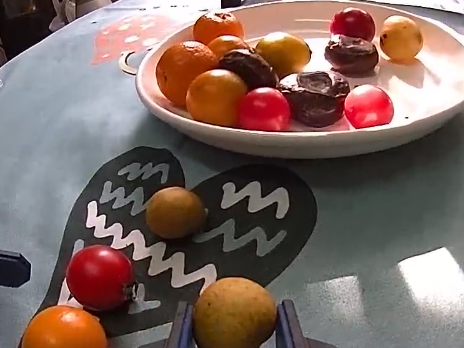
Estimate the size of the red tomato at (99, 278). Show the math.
Real size ≈ 2.8 cm
Endpoints: (99, 245), (99, 310)
Apparent size = 310 - 245 = 65 px
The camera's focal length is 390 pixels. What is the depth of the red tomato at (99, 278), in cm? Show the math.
Distance = focal length * real size / apparent size = 390 * 2.8 / 65 = 16.8 cm
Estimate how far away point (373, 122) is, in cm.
20.1
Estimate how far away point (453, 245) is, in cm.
15.8
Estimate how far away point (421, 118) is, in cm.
17.2
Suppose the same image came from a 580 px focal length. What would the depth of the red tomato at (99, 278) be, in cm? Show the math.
Distance = focal length * real size / apparent size = 580 * 2.8 / 65 = 25.0 cm
